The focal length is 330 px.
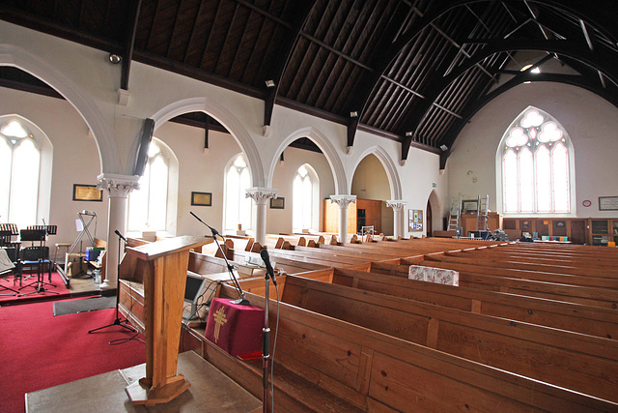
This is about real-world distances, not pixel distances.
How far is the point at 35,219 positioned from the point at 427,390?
30.5 ft

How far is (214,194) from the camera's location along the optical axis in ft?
32.7

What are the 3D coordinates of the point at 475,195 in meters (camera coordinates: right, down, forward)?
(6.78, -0.43, 13.32)

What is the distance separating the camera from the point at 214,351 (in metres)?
2.05

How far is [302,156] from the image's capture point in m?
12.4

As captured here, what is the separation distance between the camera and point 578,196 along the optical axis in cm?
1109

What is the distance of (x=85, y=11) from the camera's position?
5.10m

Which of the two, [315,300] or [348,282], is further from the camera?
[348,282]

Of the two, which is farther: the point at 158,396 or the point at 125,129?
the point at 125,129

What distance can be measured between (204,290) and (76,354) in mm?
1505

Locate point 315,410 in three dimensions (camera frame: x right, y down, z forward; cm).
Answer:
(3, 88, 141)

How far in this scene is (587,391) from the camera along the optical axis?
1247 millimetres

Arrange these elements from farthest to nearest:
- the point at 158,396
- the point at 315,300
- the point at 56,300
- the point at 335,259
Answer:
the point at 56,300 > the point at 335,259 > the point at 315,300 > the point at 158,396

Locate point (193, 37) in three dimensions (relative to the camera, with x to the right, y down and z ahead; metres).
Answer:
(-2.16, -3.17, 6.13)

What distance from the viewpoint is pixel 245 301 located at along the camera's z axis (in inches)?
77.1

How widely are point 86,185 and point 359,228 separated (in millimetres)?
9299

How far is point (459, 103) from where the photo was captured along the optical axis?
1251 centimetres

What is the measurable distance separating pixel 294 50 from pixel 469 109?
8.69 meters

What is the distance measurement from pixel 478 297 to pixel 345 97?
25.8 feet

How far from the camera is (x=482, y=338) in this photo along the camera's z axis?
159 centimetres

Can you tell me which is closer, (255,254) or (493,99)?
(255,254)

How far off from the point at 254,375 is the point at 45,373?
2063 mm

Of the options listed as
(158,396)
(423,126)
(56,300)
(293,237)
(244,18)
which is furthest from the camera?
(423,126)
